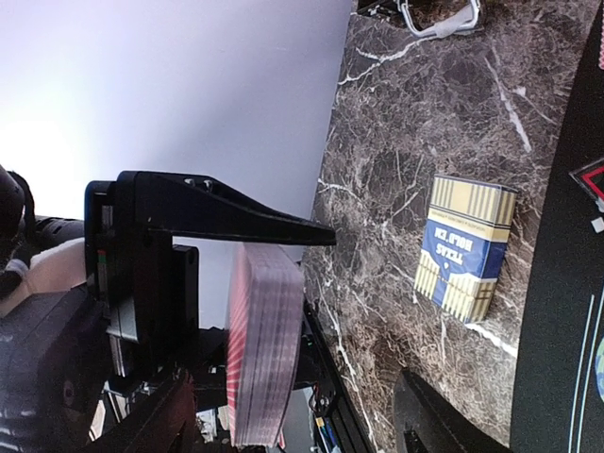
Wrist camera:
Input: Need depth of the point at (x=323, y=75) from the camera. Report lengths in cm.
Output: roughly 51 cm
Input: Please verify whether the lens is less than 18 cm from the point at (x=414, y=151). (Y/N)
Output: N
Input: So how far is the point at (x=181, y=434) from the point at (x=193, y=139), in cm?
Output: roughly 49 cm
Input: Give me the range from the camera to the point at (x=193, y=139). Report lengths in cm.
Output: roughly 51 cm
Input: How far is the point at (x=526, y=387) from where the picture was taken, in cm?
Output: roughly 14 cm
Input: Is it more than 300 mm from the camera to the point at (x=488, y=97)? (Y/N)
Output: N
